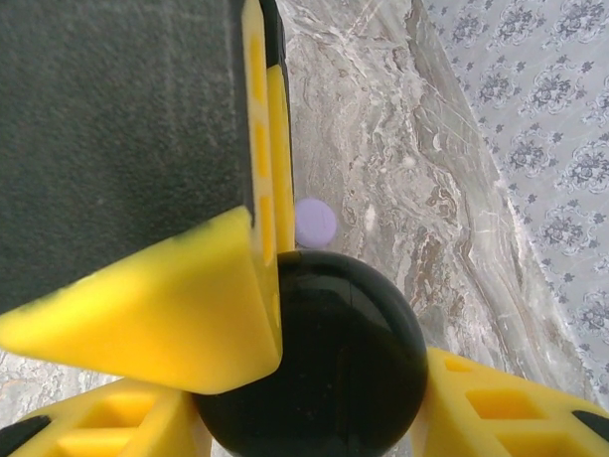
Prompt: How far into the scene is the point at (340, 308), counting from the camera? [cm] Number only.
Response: 7.4

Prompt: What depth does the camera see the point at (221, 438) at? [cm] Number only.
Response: 7.8

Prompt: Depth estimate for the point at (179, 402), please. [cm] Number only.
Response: 7.0

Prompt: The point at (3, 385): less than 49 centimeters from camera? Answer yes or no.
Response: Yes.

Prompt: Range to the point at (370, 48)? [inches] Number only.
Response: 21.1

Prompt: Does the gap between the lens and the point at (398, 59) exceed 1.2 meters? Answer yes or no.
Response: No.

